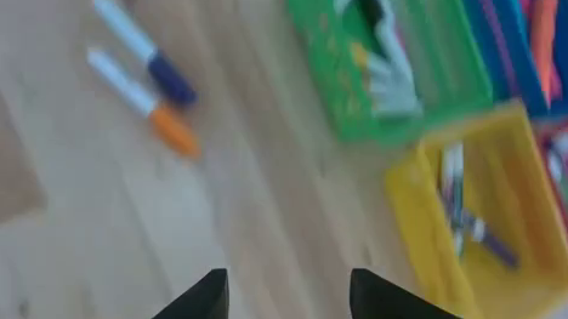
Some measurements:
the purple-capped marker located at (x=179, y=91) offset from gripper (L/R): left by 2.2 inches
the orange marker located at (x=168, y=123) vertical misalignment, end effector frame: up by 0.9 inches
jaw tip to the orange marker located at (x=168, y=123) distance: 6.6 inches
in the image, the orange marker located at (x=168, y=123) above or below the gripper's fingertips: above
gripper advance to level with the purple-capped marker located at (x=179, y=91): 6.6 inches
